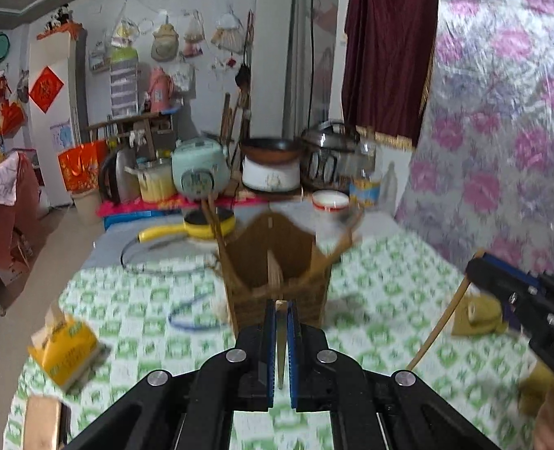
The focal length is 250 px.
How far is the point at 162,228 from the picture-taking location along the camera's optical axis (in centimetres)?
64.6

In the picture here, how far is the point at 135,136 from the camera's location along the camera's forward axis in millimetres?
1655

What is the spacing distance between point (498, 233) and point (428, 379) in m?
0.429

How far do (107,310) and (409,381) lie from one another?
0.525 metres

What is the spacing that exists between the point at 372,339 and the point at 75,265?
1630 mm

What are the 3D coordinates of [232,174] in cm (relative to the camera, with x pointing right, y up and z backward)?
(-18.9, 21.8, -105.0)

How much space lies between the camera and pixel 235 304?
1.026ft

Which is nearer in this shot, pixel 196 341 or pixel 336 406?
pixel 336 406

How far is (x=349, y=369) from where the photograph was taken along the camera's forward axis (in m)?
0.069

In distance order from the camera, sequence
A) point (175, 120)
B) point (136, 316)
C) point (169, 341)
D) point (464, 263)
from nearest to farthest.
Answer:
point (169, 341)
point (136, 316)
point (464, 263)
point (175, 120)

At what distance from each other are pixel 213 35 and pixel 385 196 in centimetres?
206.0

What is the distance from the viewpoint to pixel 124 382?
269 mm

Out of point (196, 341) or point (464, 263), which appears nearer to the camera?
point (196, 341)

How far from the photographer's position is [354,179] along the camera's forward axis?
32.96 inches

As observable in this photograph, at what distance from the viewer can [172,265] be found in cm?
55.2

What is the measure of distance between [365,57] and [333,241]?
853mm

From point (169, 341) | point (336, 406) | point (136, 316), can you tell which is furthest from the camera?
point (136, 316)

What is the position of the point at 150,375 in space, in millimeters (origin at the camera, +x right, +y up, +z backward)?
(-41, -48, -63)

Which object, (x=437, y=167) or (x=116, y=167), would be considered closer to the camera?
(x=437, y=167)

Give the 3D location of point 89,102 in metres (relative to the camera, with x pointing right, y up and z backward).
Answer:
(-1.794, 1.218, -1.706)

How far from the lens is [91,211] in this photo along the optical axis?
5.040 ft

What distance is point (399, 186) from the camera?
2.852 ft

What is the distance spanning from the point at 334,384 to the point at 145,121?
2137 millimetres
